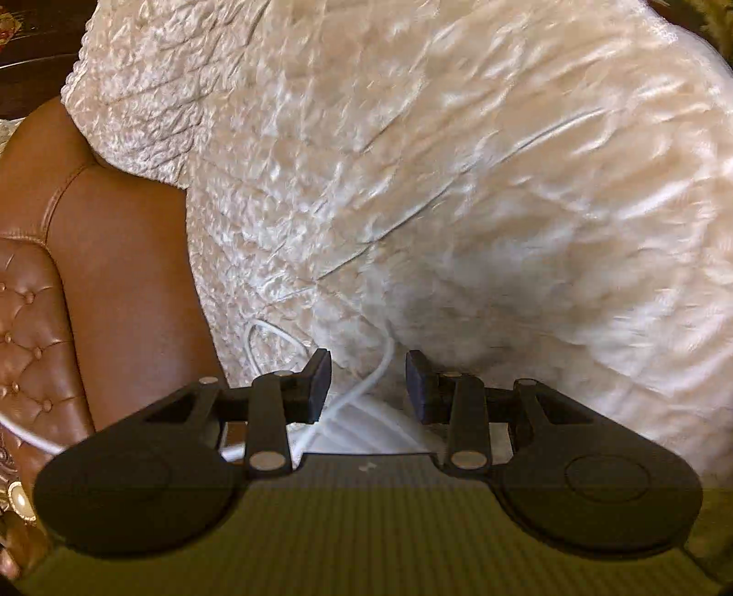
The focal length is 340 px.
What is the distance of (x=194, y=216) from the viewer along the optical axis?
16.34 inches

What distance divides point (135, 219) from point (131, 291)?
11.5 cm

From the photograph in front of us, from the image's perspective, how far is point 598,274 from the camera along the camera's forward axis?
0.302 feet

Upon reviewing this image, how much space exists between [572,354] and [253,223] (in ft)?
0.811

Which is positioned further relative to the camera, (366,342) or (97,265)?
(97,265)

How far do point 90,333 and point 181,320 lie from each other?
0.560 feet

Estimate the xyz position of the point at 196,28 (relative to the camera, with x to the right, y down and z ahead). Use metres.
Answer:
(-0.188, -0.284, 0.245)

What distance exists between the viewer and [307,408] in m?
0.092

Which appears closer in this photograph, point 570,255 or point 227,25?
point 570,255

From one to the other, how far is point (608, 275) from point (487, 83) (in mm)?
80

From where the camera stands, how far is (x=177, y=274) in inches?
17.33

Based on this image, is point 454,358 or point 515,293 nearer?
point 515,293

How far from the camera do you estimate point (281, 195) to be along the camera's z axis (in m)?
0.225

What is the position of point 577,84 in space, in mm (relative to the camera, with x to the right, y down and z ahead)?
(67, -69, 81)

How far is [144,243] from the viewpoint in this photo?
43.3 centimetres

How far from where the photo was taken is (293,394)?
3.63 inches

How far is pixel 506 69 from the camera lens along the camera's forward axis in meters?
0.096
